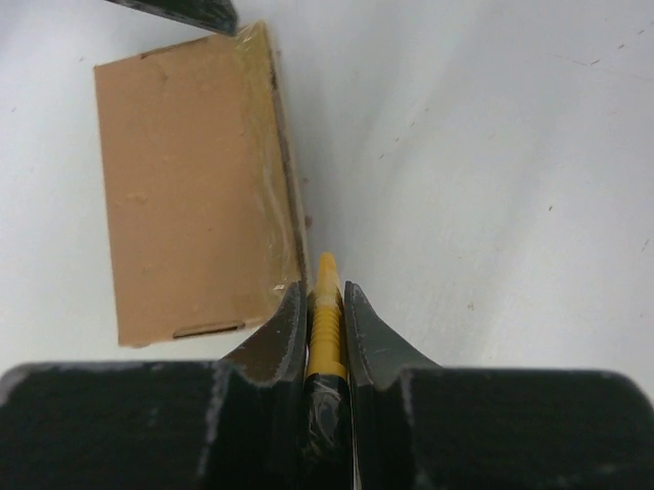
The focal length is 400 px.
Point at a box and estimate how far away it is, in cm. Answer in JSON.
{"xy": [207, 234], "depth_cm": 26.0}
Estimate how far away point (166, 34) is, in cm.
31.6
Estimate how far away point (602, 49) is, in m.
0.269
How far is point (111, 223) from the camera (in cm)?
26.9
